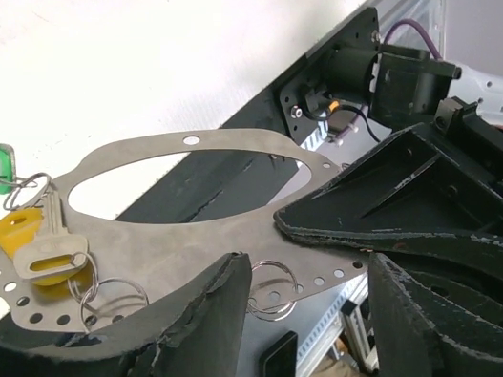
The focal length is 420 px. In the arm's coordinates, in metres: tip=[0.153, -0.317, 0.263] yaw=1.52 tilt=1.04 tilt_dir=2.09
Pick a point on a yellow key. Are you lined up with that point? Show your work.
Yellow key: at (14, 231)
Where the gripper would land if lowered vertically: (189, 218)
Offset right in the picture ≈ -0.053 m
Offset up in the picture ≈ 0.001 m
Picture right, in the arm's axes = (cos(yaw), sin(yaw)) = (cos(1.52), sin(1.52)) = (0.051, 0.999)
Picture up, in the arm's axes = (-sin(yaw), cos(yaw)) = (-0.999, 0.051)
Move = offset right × picture right + offset up × picture up = -0.053 × (0.051, 0.999) + 0.001 × (-0.999, 0.051) = (-0.004, -0.053) m
Goal = tip + move = (0.153, -0.317) + (-0.004, -0.053) = (0.149, -0.370) m
Distance to move = √((-0.004)² + (-0.053)²) = 0.053 m
Lined up (within 0.02 m)? 0.053 ≥ 0.02, so no
